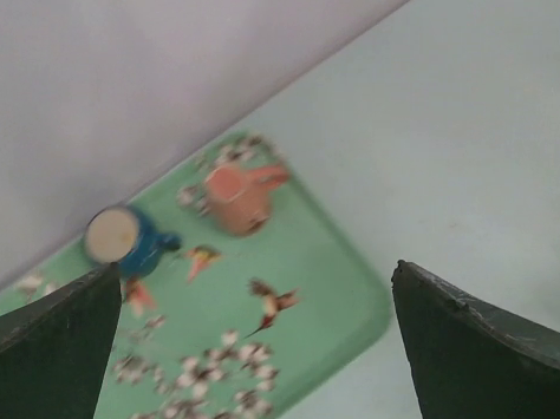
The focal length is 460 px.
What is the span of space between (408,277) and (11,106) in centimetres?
39.4

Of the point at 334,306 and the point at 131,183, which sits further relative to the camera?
the point at 131,183

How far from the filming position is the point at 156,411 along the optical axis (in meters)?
0.497

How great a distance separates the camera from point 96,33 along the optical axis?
1.291 feet

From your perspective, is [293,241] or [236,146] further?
[236,146]

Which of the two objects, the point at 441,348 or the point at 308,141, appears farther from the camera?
the point at 308,141

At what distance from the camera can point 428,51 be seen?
603mm

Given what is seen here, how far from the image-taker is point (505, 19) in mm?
604

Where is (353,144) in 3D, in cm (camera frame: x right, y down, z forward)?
(9.1, -8.0, 57.6)

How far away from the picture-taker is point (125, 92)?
0.467m

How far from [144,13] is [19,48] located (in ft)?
0.360

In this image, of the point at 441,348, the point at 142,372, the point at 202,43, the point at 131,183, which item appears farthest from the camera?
the point at 131,183

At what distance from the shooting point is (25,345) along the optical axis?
88mm

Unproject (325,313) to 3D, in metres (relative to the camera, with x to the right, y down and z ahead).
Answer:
(0.050, 0.115, 0.511)

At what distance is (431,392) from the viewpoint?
11.6 cm

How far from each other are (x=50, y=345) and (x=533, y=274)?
513 millimetres

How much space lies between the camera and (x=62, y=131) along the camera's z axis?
453 mm

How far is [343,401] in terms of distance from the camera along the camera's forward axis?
0.482 meters

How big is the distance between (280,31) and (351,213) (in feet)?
0.744

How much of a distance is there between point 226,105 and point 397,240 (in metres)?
0.267

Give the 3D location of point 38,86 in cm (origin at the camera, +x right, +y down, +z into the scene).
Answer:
(-21.3, -10.8, 39.8)

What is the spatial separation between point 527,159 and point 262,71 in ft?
1.078

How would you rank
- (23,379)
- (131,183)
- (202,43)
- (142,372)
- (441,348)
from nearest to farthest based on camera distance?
(23,379)
(441,348)
(202,43)
(142,372)
(131,183)
